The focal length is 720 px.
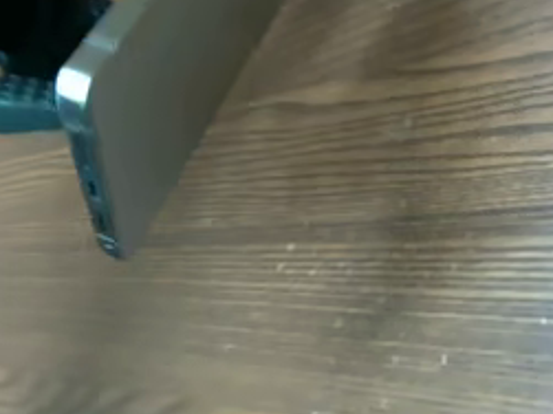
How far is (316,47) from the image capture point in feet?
1.237

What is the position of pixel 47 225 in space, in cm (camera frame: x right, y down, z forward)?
(-16.6, 1.3, 51.1)

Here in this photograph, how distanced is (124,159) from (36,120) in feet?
0.216

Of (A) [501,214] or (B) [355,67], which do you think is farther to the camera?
(B) [355,67]

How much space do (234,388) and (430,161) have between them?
0.149 m

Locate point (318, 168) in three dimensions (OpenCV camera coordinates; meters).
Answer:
(0.020, -0.019, 0.358)

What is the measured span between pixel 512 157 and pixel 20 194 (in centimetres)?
38.9

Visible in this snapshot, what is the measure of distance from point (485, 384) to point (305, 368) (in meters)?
0.088

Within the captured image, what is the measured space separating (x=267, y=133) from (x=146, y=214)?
0.178 metres

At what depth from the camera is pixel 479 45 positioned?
314 millimetres

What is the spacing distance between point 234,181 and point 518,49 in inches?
6.46

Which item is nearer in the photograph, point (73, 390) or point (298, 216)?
point (298, 216)

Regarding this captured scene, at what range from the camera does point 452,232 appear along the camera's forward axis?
30.2cm

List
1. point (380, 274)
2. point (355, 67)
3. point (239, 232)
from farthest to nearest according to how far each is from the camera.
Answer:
point (239, 232)
point (355, 67)
point (380, 274)

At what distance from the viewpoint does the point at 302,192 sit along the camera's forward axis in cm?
36.1

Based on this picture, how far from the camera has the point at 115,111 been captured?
0.175m

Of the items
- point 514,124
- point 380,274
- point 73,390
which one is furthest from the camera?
point 73,390

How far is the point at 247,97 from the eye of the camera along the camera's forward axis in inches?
15.86

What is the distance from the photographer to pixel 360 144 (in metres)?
0.344

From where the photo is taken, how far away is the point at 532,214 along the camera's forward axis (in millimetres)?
282

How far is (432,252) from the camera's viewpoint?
1.005 ft

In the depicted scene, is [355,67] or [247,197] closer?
[355,67]

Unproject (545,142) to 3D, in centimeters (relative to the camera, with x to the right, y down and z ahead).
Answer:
(10.6, -2.6, 28.5)
